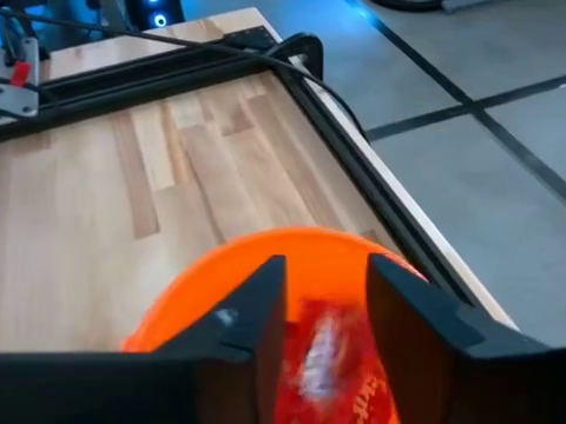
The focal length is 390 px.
The blurred red packet @ (324, 349) is at a depth of 0.208 m.
To be aimed dead at the blurred red packet @ (324, 349), I should move in my camera view down.
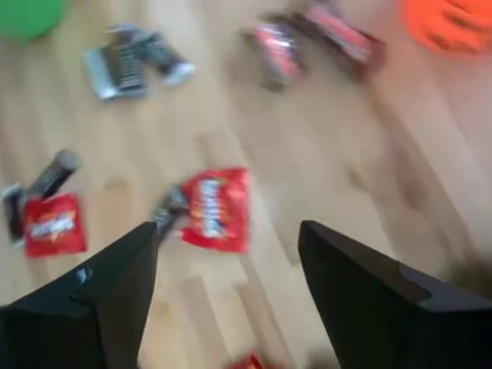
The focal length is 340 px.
The red packet @ (212, 209) is at a depth of 0.323 m.
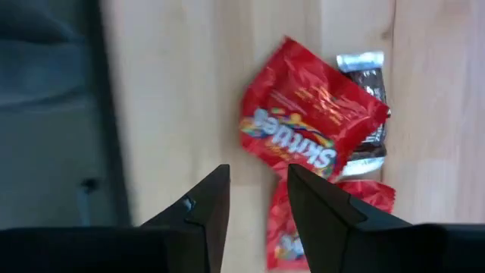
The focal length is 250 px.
The red packets @ (311, 124) is at a depth of 0.152 m.
